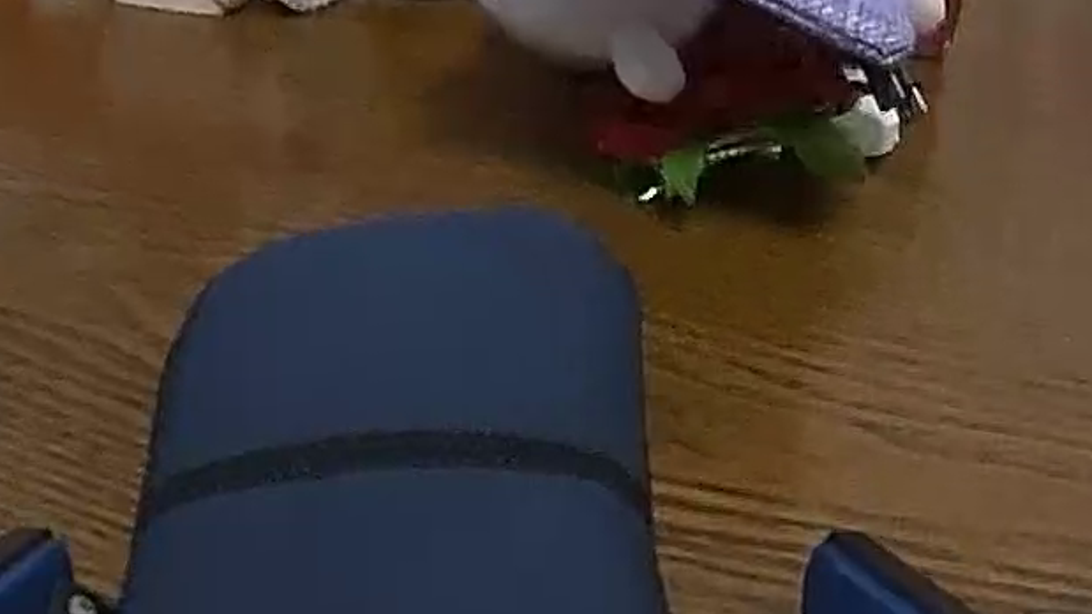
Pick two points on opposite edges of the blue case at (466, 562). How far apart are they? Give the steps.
Real span ≈ 6.1 cm
Opposite edges: (128, 572), (655, 557)
Span in the image = √((655 − 128)² + (572 − 557)²) = 527 px
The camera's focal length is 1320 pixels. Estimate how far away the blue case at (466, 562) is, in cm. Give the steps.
Distance from the camera = focal length × real span ÷ span in the image = 1320 × 6.1 ÷ 527 = 15.3 cm
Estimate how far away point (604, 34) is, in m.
0.257
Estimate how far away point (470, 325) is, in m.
0.179
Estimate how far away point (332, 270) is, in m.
0.193
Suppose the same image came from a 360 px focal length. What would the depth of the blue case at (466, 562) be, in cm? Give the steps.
Distance from the camera = focal length × real span ÷ span in the image = 360 × 6.1 ÷ 527 = 4.2 cm
